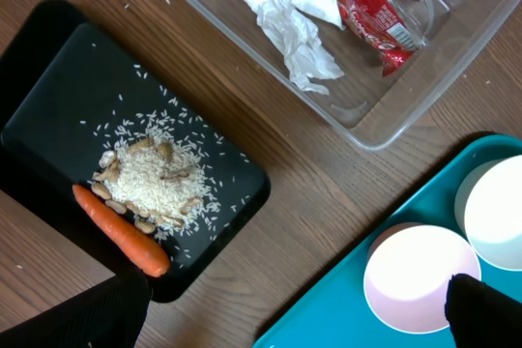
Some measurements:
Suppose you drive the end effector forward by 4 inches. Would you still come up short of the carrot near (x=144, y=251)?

Yes.

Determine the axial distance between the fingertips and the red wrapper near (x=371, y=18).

Around 10.1 inches.

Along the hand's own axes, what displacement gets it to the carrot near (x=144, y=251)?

6.4 inches left / 5.7 inches down / 7.4 inches forward.

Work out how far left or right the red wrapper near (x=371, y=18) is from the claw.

2.7 inches right.

